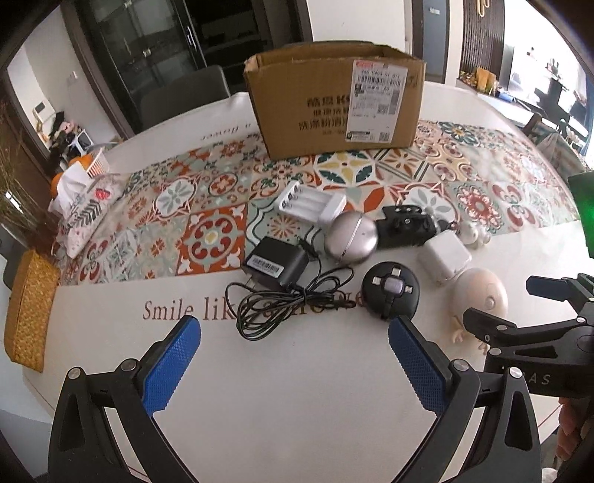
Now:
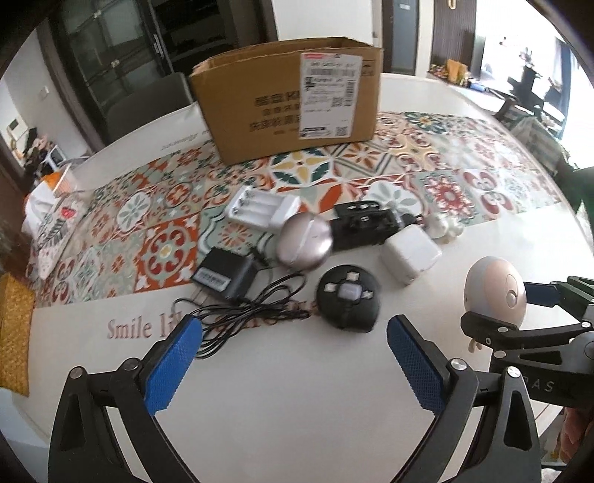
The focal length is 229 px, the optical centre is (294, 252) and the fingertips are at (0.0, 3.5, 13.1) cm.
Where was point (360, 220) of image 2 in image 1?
[404, 222]
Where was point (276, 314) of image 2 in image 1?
[324, 302]
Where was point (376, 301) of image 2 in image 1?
[415, 296]
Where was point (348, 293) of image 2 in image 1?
[392, 286]
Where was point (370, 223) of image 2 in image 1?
[412, 225]
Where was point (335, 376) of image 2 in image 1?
[374, 364]
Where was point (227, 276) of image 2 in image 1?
[280, 264]
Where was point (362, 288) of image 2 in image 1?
[404, 284]
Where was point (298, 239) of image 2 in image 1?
[348, 234]
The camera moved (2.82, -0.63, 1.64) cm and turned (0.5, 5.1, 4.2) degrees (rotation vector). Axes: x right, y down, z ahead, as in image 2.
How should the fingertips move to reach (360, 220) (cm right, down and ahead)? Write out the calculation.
Match in image 1: (404, 222)
Lens distortion: too large to triangulate
Depth by eye ≈ 20.3 cm
Right of the camera ≈ 6.1 cm
Down from the camera ≈ -2.9 cm
From the fingertips = (right, down, depth) - fingertips = (6.1, -2.9, 20.3) - (0.0, 3.5, 13.1) = (6.1, -6.4, 7.2) cm
Between the fingers? no
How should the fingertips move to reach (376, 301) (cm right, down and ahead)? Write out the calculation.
Match in image 1: (415, 296)
Lens distortion: too large to triangulate
Depth by eye ≈ 17.0 cm
Right of the camera ≈ 6.5 cm
Down from the camera ≈ 3.9 cm
From the fingertips = (right, down, depth) - fingertips = (6.5, 3.9, 17.0) - (0.0, 3.5, 13.1) = (6.5, 0.4, 3.9) cm
Between the fingers? no
